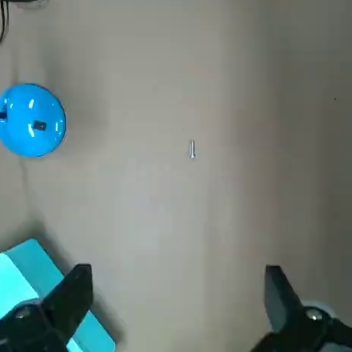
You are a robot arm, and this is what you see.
Estimate how far from the lens the long screw at (192, 149) is.
[1] 35.7 centimeters [2] 58.5 centimeters
[2] 58.5 centimeters
